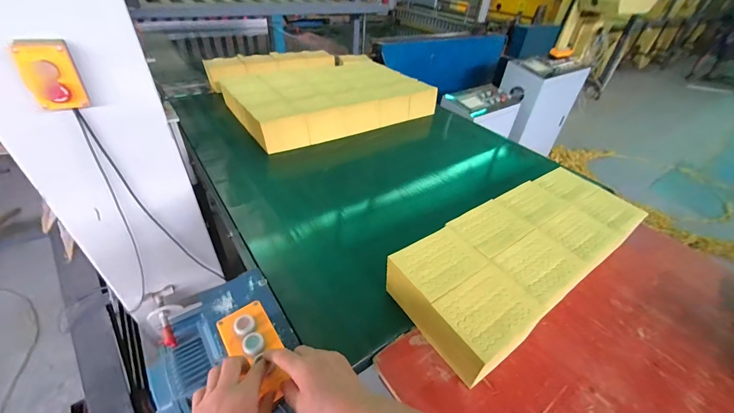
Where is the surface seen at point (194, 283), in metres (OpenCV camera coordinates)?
(-0.571, 0.256, 1.026)

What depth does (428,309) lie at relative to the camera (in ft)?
1.718

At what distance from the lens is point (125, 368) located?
3.072 feet

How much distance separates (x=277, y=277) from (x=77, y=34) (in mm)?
623

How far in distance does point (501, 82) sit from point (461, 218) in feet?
5.947

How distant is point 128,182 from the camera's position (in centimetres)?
76.8

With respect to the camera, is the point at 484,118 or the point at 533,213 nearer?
the point at 533,213

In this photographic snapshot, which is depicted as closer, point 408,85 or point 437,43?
point 408,85

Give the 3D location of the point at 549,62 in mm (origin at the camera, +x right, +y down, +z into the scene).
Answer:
(1299, -1023, 2203)

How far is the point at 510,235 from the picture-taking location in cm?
64.0

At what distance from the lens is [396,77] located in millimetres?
1363

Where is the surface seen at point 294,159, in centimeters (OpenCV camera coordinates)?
(-25.8, -16.7, 109.5)

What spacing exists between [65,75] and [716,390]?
1315 millimetres

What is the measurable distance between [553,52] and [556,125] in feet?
1.764

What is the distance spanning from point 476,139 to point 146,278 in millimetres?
1341

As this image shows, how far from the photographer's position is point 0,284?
1535 mm

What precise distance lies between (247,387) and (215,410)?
0.126 feet

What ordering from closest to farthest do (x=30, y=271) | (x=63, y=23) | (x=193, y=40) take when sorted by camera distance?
(x=63, y=23) < (x=30, y=271) < (x=193, y=40)

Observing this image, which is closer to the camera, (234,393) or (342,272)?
(234,393)

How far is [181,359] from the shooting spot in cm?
93.5

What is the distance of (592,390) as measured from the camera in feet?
1.711

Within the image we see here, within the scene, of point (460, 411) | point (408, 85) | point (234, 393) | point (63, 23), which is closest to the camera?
point (234, 393)

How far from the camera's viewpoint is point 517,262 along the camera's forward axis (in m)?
0.592
